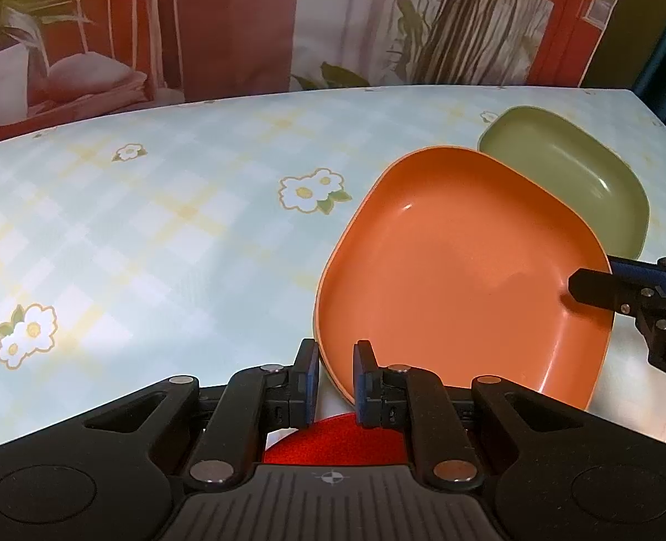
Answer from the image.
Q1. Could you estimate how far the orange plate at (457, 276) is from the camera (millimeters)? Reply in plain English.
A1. The estimated depth of the orange plate at (457, 276) from the camera is 205 millimeters.

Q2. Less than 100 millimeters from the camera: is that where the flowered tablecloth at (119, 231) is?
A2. No.

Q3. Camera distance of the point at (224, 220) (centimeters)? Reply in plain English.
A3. Seen from the camera, the point at (224, 220) lies at a depth of 24.7 centimeters.

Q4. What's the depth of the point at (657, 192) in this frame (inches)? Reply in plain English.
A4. The distance from the camera to the point at (657, 192) is 12.8 inches.

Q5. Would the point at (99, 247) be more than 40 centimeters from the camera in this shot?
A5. No.

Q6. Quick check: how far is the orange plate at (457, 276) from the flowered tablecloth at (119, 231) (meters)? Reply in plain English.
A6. In the real scene, the orange plate at (457, 276) and the flowered tablecloth at (119, 231) are separated by 0.200 meters, point to point.

